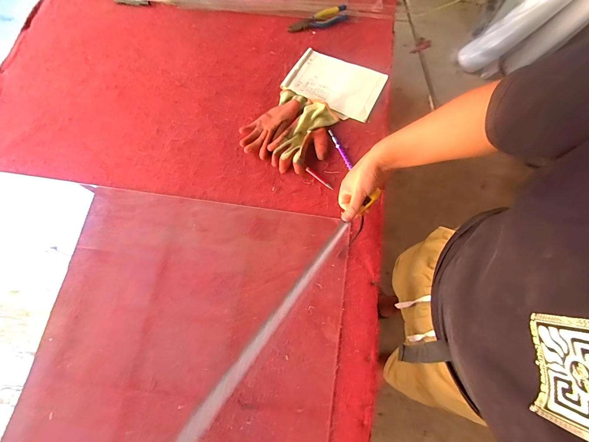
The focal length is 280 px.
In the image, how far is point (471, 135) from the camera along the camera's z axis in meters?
0.44

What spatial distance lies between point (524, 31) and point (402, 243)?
1.50 metres

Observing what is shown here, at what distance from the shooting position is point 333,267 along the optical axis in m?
0.66

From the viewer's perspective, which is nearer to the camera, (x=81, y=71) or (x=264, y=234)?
(x=264, y=234)

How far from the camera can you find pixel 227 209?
715 millimetres

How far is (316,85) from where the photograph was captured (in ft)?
2.70

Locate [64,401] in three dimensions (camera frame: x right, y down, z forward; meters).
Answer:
(-0.488, 0.382, 0.597)

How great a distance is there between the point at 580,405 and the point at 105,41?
131.7 centimetres

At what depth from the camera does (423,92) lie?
6.184ft

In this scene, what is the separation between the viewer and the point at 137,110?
2.734 ft

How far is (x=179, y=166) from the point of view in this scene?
2.516ft

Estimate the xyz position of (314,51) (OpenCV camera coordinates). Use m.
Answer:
(0.061, -0.525, 0.870)

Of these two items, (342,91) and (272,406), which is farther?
(342,91)

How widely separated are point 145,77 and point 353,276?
0.86m

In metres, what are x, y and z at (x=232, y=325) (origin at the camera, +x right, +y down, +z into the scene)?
(-0.137, 0.233, 0.627)

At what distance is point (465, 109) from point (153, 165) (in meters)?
0.73

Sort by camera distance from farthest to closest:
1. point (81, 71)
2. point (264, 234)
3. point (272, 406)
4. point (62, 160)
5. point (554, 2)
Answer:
1. point (554, 2)
2. point (81, 71)
3. point (62, 160)
4. point (264, 234)
5. point (272, 406)

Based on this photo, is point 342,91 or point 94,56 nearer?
point 342,91

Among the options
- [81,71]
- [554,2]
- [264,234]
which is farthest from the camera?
[554,2]

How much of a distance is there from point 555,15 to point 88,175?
2486 millimetres

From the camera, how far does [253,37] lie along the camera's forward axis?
0.92 metres

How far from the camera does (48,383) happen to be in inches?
24.02

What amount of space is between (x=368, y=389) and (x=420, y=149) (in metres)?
0.48
